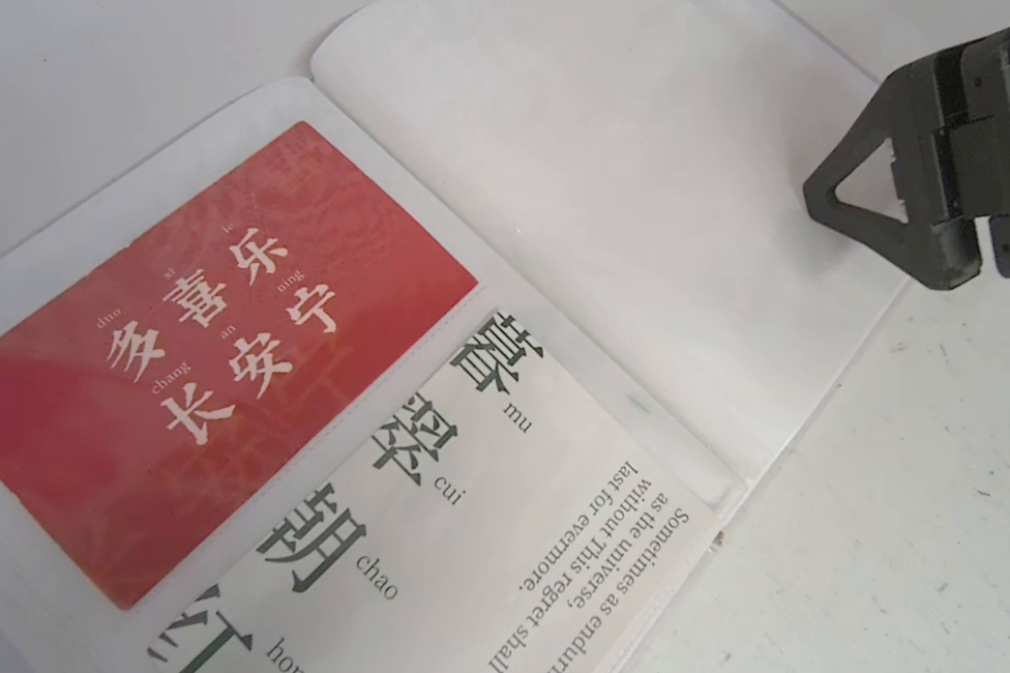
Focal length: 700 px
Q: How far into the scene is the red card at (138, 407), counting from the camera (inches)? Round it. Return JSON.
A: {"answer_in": 9}
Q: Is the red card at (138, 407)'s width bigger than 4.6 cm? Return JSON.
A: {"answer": true}
